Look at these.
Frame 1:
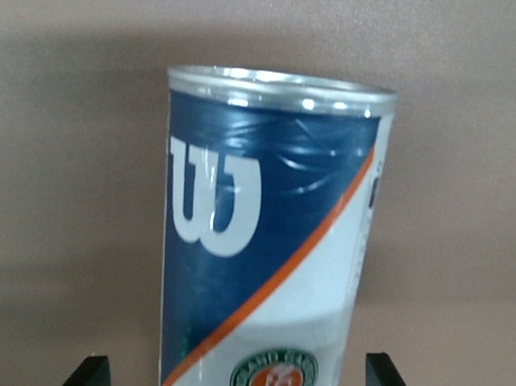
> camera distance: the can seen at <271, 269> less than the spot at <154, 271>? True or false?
True.
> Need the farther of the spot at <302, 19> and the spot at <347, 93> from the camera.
spot at <302, 19>
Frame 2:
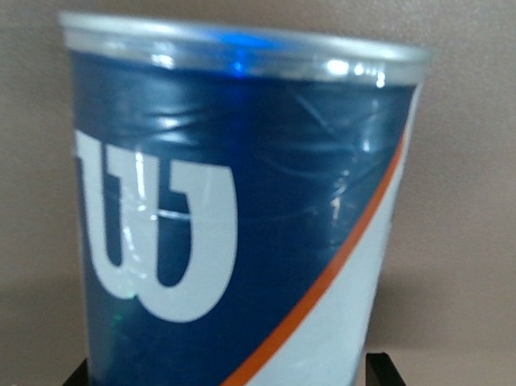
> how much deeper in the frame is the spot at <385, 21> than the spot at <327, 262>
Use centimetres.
3.0
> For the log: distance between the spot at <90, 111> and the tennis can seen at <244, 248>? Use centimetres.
4.6
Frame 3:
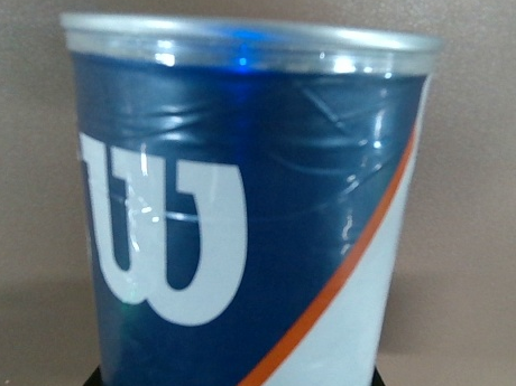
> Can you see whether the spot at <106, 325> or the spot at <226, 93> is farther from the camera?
spot at <106, 325>
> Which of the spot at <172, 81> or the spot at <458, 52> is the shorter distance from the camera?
spot at <172, 81>
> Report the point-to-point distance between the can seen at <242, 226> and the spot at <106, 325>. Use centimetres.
4.6
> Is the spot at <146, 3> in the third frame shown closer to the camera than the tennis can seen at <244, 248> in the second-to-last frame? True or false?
False.
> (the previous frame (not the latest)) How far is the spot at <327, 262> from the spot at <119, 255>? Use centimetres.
4.6
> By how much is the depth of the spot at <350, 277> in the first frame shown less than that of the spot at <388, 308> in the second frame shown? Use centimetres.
2.3
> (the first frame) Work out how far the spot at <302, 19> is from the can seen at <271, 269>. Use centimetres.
10.5
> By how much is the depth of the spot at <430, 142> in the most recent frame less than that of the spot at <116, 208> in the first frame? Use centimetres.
6.0
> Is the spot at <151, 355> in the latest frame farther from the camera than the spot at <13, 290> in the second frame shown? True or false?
False.
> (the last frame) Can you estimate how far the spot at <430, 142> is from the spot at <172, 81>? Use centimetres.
8.9
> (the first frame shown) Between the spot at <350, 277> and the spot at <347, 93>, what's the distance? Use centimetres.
5.8
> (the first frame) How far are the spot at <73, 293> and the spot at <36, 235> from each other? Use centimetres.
3.3
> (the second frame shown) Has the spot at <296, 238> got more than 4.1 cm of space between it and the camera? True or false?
True.
